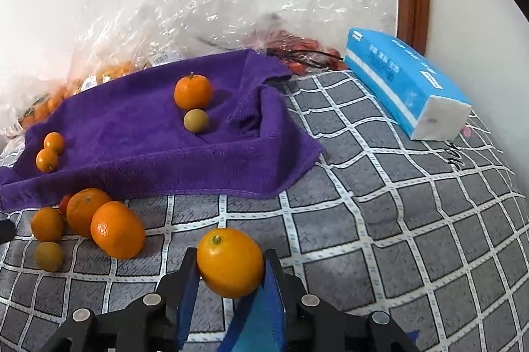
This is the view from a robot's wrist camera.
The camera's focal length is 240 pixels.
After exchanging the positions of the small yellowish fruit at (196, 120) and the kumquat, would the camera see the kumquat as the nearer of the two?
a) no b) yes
a)
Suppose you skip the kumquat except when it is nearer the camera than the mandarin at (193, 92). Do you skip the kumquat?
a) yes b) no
b)
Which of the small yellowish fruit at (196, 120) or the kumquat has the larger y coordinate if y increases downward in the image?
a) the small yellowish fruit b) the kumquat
b)
